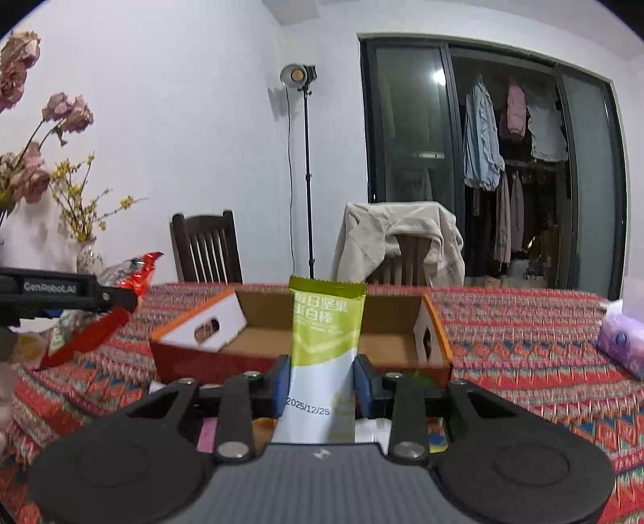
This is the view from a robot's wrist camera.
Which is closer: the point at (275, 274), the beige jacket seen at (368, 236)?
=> beige jacket seen at (368, 236)
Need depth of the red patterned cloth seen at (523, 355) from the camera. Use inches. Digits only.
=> 14.2
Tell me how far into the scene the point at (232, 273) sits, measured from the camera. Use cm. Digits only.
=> 130.6
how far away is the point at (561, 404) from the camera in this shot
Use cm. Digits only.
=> 23.9
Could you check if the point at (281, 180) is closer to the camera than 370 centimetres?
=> yes
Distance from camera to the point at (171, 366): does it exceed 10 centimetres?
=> yes
